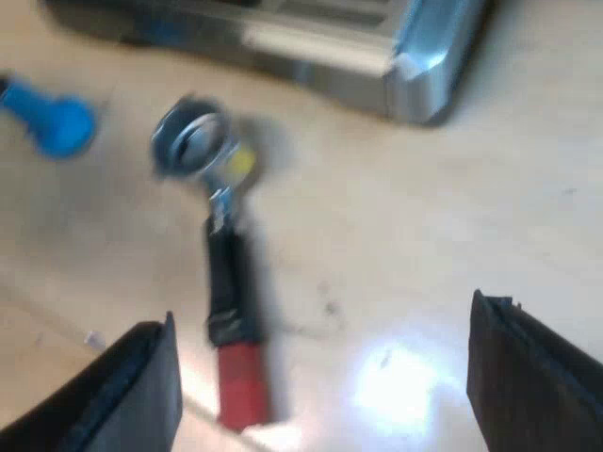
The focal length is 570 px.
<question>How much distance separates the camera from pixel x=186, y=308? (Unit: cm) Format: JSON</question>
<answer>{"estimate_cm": 37.0}</answer>
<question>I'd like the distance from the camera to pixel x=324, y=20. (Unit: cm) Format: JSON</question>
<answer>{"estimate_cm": 32.4}</answer>
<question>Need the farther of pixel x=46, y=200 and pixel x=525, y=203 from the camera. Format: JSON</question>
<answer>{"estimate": "pixel x=46, y=200"}</answer>
